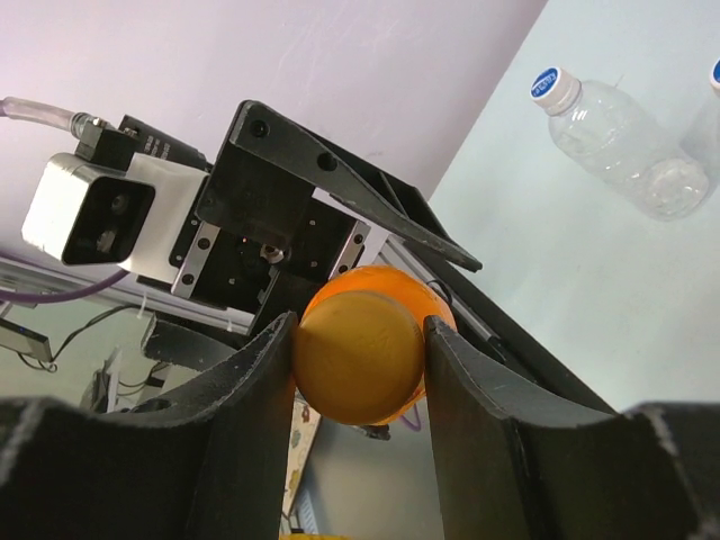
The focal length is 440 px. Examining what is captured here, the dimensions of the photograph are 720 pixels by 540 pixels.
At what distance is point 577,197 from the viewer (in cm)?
53.4

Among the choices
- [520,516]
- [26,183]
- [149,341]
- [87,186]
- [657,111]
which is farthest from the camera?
[26,183]

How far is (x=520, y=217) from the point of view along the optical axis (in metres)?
0.602

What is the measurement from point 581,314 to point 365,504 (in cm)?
43.2

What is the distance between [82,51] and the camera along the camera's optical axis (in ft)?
1.983

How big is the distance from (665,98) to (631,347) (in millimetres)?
281

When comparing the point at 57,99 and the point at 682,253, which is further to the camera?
the point at 57,99

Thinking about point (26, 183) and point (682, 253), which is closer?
point (682, 253)

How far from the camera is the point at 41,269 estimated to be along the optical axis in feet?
2.280

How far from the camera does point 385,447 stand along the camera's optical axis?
0.674 m

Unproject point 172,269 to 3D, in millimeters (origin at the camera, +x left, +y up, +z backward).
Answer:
(93, 2, -213)

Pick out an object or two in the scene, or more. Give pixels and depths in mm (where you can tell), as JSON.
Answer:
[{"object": "orange cap", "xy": [358, 354], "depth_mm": 124}, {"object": "capped clear bottle", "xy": [624, 152]}]

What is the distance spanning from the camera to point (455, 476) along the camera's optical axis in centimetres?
9.6

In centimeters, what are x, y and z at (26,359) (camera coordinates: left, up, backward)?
(60.8, -15.6, -78.1)

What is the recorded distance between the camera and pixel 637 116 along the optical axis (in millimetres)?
353

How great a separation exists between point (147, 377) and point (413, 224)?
0.792 meters

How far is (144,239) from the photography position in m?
0.201

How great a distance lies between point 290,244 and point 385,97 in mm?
612
